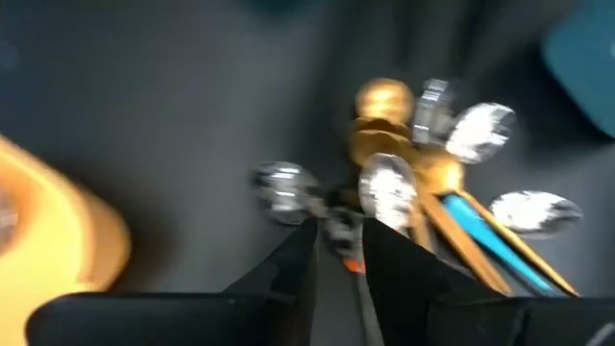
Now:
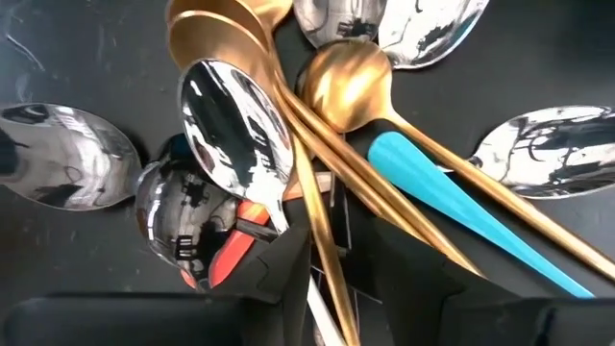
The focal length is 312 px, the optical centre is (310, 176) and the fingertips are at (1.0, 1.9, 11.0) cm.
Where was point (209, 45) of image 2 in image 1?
[383, 146]
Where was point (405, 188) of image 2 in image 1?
[465, 229]
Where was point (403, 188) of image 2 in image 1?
[464, 229]
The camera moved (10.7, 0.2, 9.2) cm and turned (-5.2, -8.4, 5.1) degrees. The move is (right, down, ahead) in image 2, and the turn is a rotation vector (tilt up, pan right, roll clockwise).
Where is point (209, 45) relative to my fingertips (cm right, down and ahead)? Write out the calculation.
Same point in image 1: (383, 146)
Lens distortion: small
With the camera's turn undone = (383, 146) rotated by (5.2, 8.4, -5.1) degrees = (430, 106)
Shift in x = 430 - 209 = 221 px
Pixels from centre = 430 - 310 = 120 px
Depth = (focal length × move right - pixels from centre × move ahead) / shift = (312 × 10.7 - 120 × 9.2) / 221 = (3338.4 - 1104) / 221 = 2234.4 / 221 = 10.1 cm
Right of the camera = (x - centre x) × depth / focal length = (209 - 310) × 10.1 / 312 = -3.3 cm
Down from the camera = (y - centre y) × depth / focal length = (45 - 176) × 10.1 / 312 = -4.2 cm
Offset = (right, down, depth) - fingertips = (-3.3, -4.2, 10.1) - (1.0, 1.9, 11.0) = (-4.3, -6.1, -0.9) cm
Would the fingertips close on that exact spot? no
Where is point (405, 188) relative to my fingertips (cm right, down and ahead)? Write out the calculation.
Same point in image 1: (465, 229)
Lens distortion: small
With the camera's turn undone = (465, 229) rotated by (5.2, 8.4, -5.1) degrees = (528, 187)
Shift in x = 528 - 405 = 123 px
Pixels from centre = 528 - 310 = 218 px
Depth = (focal length × move right - pixels from centre × move ahead) / shift = (312 × 10.7 - 218 × 9.2) / 123 = (3338.4 - 2005.6) / 123 = 1332.8 / 123 = 10.8 cm
Right of the camera = (x - centre x) × depth / focal length = (405 - 310) × 10.8 / 312 = 3.3 cm
Down from the camera = (y - centre y) × depth / focal length = (188 - 176) × 10.8 / 312 = 0.4 cm
Offset = (right, down, depth) - fingertips = (3.3, 0.4, 10.8) - (1.0, 1.9, 11.0) = (2.3, -1.5, -0.2) cm
Would the fingertips close on that exact spot? maybe
